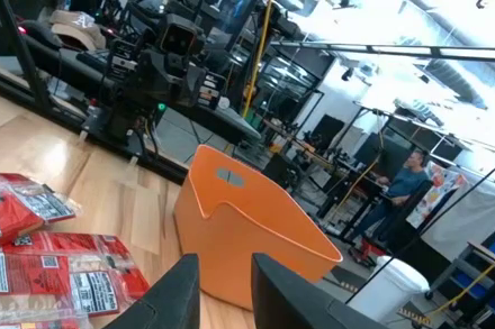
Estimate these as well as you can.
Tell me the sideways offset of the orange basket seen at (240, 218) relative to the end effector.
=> Just about 4.1 cm to the right.
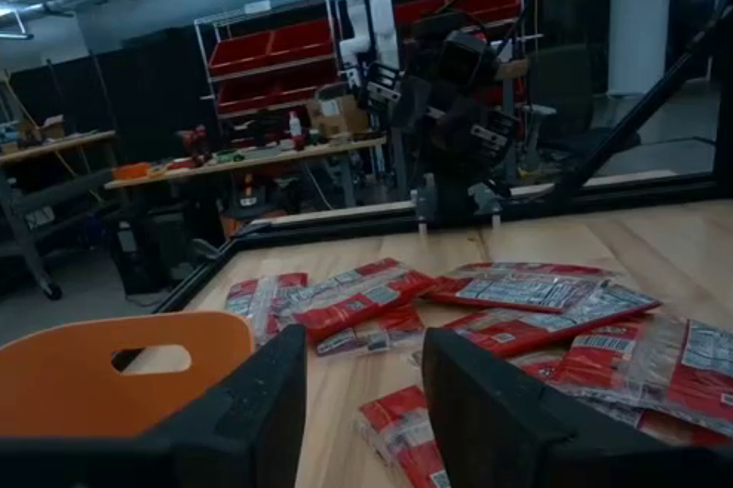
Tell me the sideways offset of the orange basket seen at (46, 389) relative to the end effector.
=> Just about 20.3 cm to the left.
